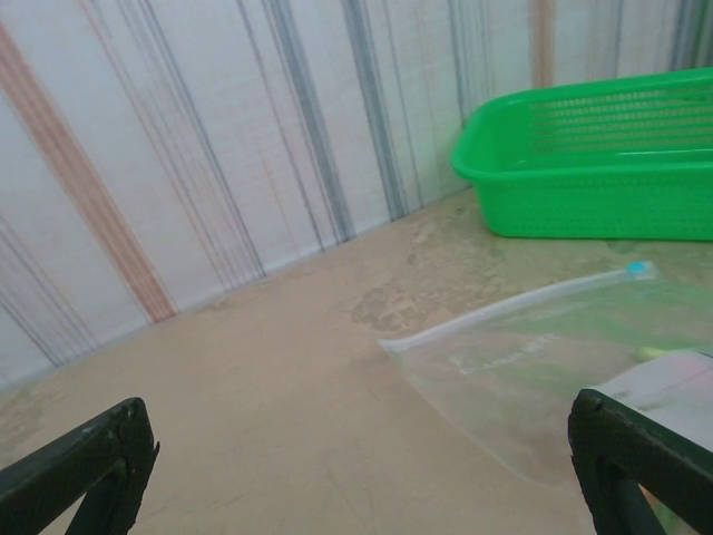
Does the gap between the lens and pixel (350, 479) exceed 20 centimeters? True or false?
true
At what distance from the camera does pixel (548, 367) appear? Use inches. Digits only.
13.6
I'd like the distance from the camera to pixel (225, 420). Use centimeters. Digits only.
38.1
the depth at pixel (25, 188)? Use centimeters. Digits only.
44.8
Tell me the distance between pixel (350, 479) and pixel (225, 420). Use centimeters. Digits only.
13.2
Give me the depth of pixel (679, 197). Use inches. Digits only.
15.1
